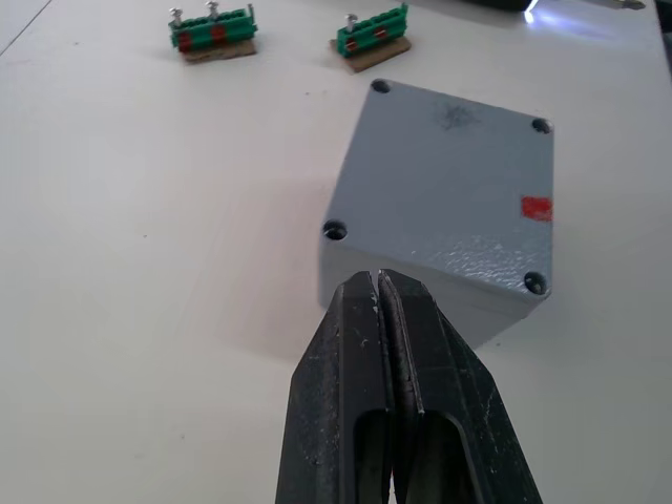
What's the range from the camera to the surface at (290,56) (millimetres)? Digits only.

243

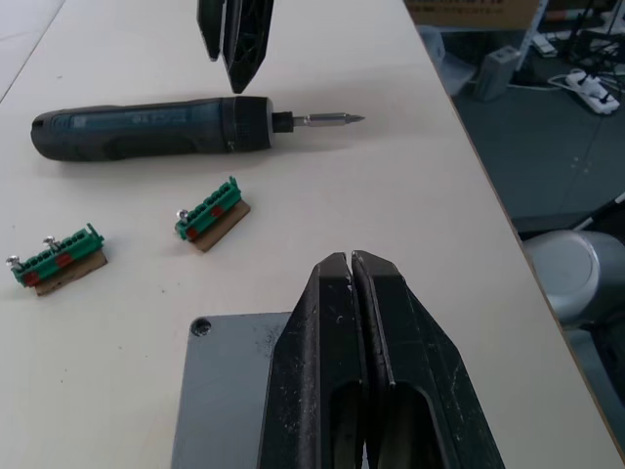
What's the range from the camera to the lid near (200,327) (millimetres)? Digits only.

148

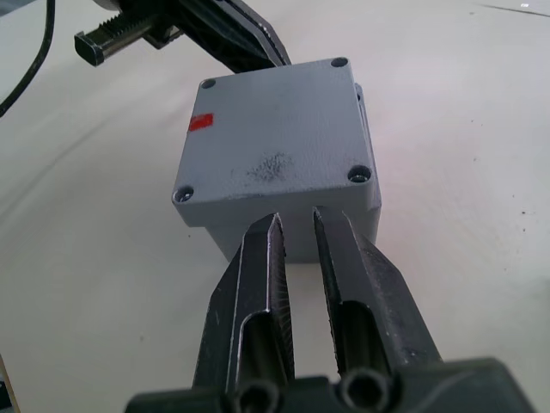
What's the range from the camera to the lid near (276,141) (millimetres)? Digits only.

118

